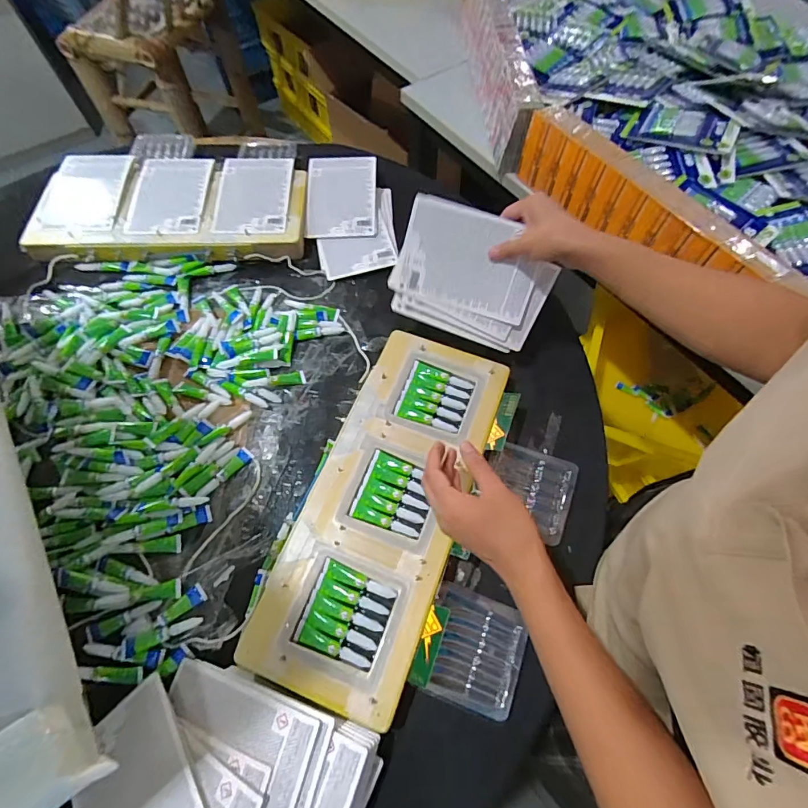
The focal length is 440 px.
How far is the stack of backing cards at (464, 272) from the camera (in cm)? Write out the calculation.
Edge pixels: (400, 250), (545, 302)
True size ≈ 19.5 cm
Size in the image = sqrt((545 - 400)^2 + (302 - 250)^2) = 154 px
Distance from the camera = focal length * true size / size in the image = 440 * 19.5 / 154 = 55.7 cm
